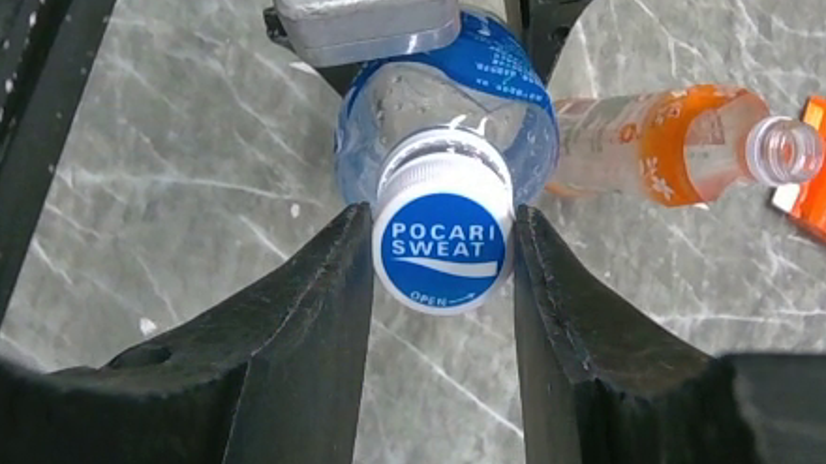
<question>If the robot picked up the blue-and-white cap at [443, 211], which horizontal direction would it need to carry it to reach the orange bottle at [676, 147]?
(A) right
(B) left</question>
<answer>(A) right</answer>
<question>To reach where the blue-labelled bottle at [447, 132] sits, must the orange bottle at [676, 147] move closer to the camera or farther from the camera?
(A) farther
(B) closer</question>
<answer>(B) closer</answer>
<question>To reach the blue-labelled bottle at [447, 132], which way would the orange bottle at [676, 147] need to slide across the image, right or left?
(A) right
(B) left</question>
<answer>(B) left</answer>
<question>Would the blue-and-white cap at [443, 211] be too wide to fit between fingers spread 6 centimetres apart?
(A) Yes
(B) No</question>
<answer>(B) No</answer>
<question>If the orange bottle at [676, 147] stays put, does the blue-and-white cap at [443, 211] need a nudge closer to the camera or farther from the camera to meet it?
(A) farther
(B) closer</question>
<answer>(A) farther</answer>
